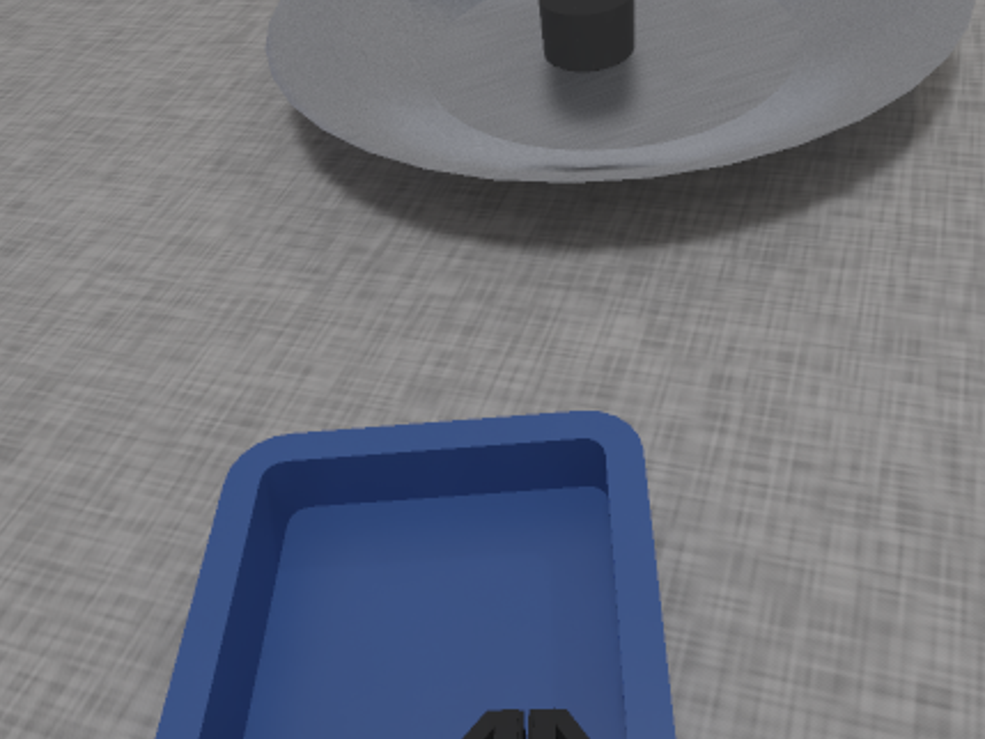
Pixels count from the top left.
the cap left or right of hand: right
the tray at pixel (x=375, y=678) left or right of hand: left
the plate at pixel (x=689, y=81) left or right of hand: right
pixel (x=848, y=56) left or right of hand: right
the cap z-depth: 9.7 in
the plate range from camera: 9.9 in
